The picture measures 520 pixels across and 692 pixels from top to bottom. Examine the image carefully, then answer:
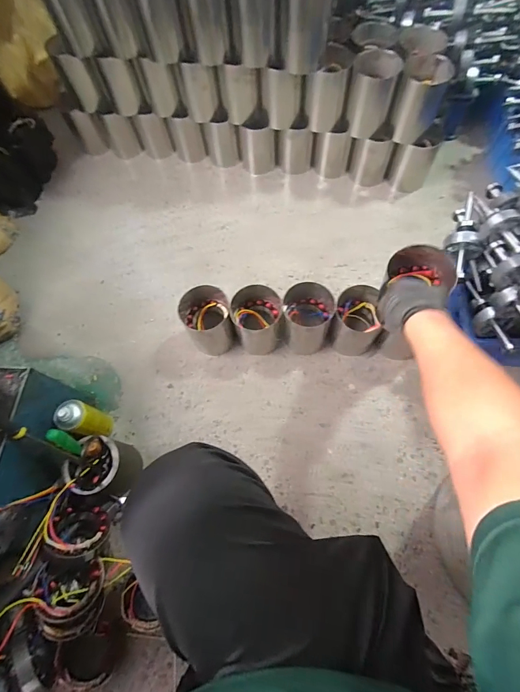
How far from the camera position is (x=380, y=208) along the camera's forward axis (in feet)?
3.757

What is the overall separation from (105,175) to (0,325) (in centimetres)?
61.8

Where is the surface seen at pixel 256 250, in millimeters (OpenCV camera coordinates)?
(-11, -286, 1058)

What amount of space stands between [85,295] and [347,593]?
98.0 centimetres

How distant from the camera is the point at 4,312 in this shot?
952 mm

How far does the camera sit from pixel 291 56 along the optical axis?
2.873 ft

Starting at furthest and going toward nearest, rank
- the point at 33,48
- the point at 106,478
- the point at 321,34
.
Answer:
the point at 33,48 → the point at 321,34 → the point at 106,478

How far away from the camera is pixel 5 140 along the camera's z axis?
1110mm

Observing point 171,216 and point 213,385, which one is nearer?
point 213,385

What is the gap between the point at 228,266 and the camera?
103.4cm

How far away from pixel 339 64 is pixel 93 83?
70.9 cm

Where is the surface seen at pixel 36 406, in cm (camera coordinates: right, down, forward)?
(-43.5, 11.8, 68.5)

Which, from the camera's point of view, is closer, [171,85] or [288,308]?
[288,308]

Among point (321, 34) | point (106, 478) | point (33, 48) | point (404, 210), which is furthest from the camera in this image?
point (33, 48)

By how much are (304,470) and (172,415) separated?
34.8 cm

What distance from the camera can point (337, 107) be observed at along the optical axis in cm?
97.9

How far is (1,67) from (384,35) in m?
1.291

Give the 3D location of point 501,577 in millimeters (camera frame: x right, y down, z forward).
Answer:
(156, 149, 228)

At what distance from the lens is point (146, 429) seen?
870 millimetres

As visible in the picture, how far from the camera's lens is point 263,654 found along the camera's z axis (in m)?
0.325

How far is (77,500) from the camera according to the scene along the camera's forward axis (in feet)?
2.456

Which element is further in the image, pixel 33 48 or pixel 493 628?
pixel 33 48

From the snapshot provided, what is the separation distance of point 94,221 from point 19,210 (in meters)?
0.247
